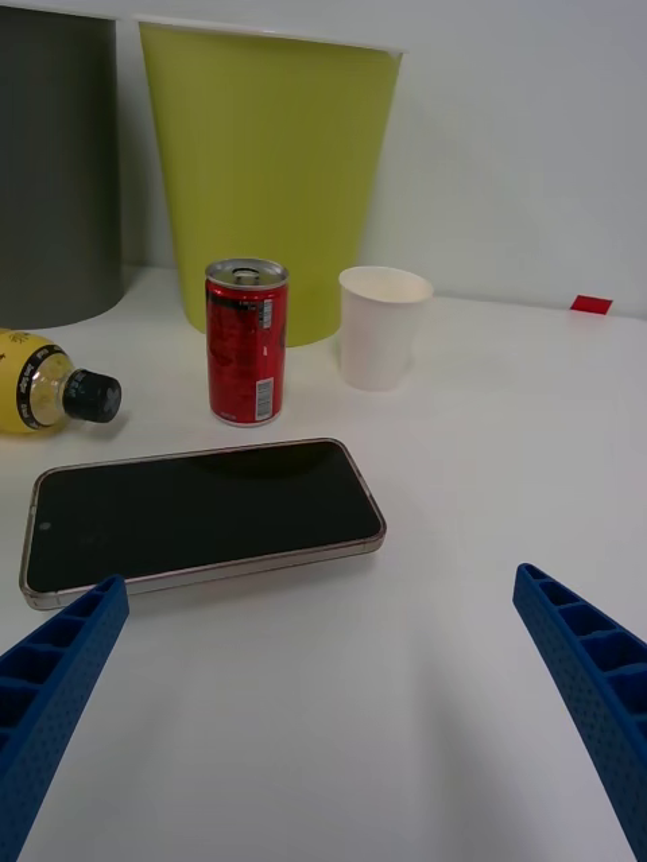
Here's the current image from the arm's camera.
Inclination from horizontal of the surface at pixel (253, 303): 89°
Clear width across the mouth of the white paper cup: 6 cm
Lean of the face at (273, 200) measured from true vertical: 7°
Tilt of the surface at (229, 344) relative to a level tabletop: 89°
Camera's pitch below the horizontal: 36°
